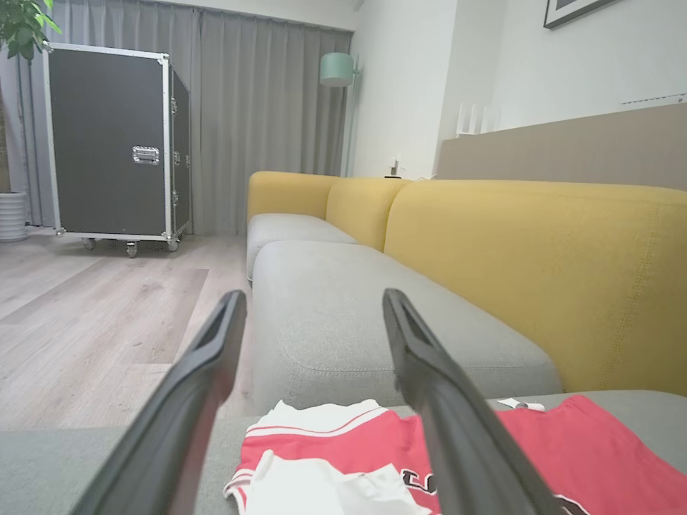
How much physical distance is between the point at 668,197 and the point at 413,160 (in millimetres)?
1531

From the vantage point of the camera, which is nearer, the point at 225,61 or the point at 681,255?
the point at 681,255

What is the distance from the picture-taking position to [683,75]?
1.073 m

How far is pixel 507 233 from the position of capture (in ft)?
3.041

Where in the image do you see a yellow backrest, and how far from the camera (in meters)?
(569, 272), 0.747 meters

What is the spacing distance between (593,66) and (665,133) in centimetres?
64.3

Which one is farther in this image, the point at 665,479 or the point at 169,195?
the point at 169,195

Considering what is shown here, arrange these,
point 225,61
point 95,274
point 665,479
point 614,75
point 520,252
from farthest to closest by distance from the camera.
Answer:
point 225,61 → point 95,274 → point 614,75 → point 520,252 → point 665,479

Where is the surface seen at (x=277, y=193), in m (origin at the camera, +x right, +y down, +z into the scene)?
(-0.510, -0.490, 2.677)

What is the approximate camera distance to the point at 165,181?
87.12 inches

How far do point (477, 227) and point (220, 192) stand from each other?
2853 mm

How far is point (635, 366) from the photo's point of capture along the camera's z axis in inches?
26.19

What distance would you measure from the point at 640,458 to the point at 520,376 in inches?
11.57

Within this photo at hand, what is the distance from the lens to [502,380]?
63.4cm

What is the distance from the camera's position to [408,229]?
1.452 meters

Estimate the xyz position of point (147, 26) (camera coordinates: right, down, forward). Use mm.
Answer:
(-1708, -2029, 2938)

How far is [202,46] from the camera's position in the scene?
3091 mm

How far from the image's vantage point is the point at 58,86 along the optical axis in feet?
6.339

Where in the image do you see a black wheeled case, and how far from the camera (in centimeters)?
(112, 143), 207.8 centimeters
